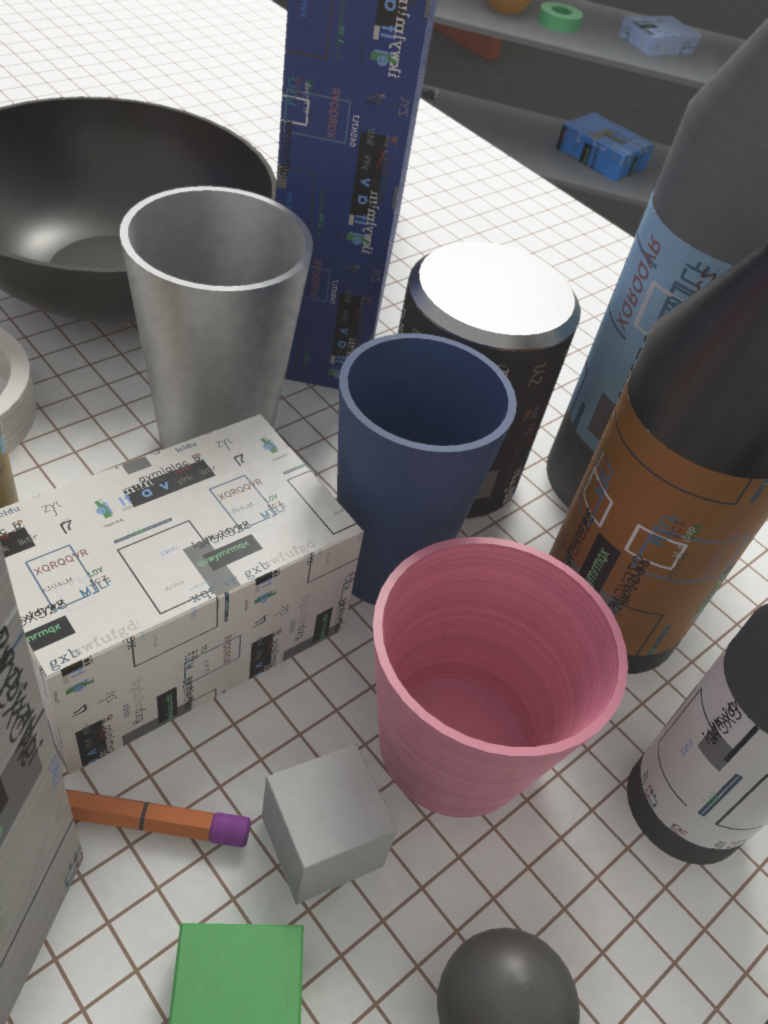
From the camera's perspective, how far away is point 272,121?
2.224 ft

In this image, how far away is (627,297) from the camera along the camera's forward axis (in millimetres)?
373

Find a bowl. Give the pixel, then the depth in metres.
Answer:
[92, 187], 0.543 metres

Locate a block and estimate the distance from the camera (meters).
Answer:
(327, 822), 0.287 meters

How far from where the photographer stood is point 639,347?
1.222ft

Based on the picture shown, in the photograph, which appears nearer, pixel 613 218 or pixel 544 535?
pixel 544 535

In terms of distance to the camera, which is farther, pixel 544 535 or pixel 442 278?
pixel 544 535

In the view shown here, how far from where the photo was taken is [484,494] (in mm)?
414

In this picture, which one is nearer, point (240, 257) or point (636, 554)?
point (636, 554)

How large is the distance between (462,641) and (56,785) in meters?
0.161

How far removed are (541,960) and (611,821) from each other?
0.286ft

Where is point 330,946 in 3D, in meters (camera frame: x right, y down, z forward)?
(-0.018, 0.143, 0.293)

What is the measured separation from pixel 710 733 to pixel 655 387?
0.114m

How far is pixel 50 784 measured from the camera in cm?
24.6

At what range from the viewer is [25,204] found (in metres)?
0.521

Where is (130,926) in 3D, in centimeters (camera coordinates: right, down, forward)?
(-8.2, 13.4, 28.8)

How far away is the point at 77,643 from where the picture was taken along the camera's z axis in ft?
0.916

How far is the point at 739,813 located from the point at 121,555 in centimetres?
22.6

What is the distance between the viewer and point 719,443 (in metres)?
0.286
